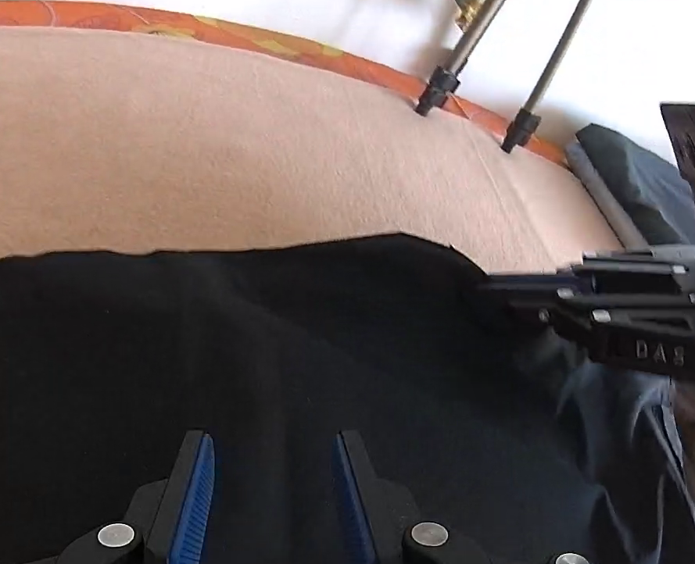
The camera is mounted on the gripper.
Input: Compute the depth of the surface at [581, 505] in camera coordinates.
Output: Approx. 0.198 metres
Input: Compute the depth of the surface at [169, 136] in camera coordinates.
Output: Approx. 0.264 metres
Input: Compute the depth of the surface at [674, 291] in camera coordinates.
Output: Approx. 0.187 metres
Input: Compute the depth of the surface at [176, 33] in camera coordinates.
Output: Approx. 0.369 metres
